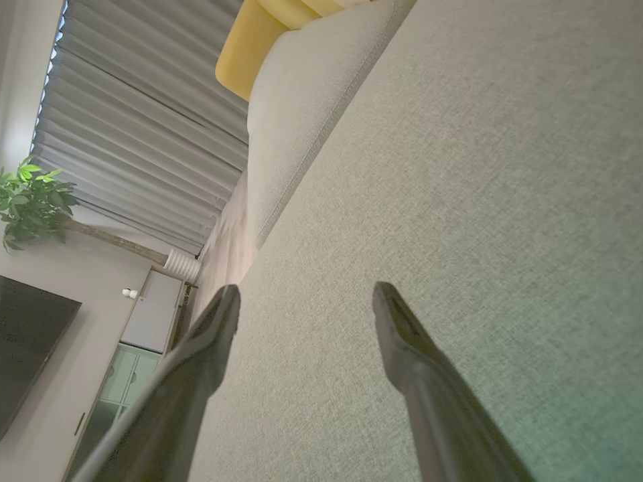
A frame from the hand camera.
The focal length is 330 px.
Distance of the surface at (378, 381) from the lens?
17 centimetres.
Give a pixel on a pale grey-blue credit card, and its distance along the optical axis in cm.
Can't see any pale grey-blue credit card.
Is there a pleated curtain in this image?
Yes.
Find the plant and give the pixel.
(30, 200)
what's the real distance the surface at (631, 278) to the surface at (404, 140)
16 centimetres.
